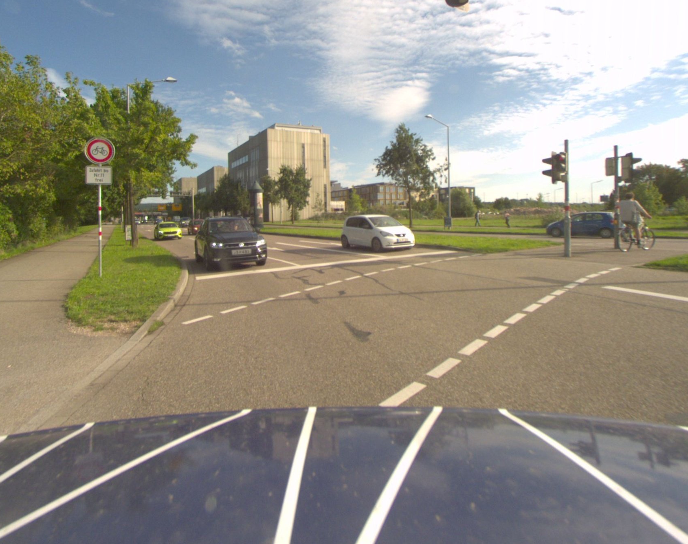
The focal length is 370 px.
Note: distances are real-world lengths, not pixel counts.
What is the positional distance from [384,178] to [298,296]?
36.3m

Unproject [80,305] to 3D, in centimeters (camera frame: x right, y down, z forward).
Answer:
(-510, 63, 689)

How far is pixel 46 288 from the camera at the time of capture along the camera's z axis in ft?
27.8

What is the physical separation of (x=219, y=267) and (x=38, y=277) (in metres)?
5.15

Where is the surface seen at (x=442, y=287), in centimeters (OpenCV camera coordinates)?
(209, 30, 840)

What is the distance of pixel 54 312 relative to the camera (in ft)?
21.0

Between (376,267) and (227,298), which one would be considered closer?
(227,298)

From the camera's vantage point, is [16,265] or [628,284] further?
[16,265]

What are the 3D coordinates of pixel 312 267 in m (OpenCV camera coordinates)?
(-1.07, -0.18, 12.05)

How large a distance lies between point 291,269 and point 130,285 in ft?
14.8

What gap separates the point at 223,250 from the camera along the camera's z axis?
10891 millimetres

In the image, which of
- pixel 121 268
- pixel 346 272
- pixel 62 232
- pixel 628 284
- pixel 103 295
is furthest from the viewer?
pixel 62 232

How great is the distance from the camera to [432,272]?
10.6 meters

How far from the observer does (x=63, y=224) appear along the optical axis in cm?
3015

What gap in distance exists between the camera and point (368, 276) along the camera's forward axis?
1007cm

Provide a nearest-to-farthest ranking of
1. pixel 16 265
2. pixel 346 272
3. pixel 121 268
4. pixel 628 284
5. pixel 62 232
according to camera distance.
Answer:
pixel 628 284 → pixel 346 272 → pixel 121 268 → pixel 16 265 → pixel 62 232

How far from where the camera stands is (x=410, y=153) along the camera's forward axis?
35125 mm

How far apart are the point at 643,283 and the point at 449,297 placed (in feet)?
13.6

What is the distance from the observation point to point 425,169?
35.4 m

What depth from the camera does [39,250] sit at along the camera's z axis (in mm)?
17980

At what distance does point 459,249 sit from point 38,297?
12861 mm

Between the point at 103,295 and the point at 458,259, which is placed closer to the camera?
the point at 103,295

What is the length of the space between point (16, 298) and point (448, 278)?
383 inches
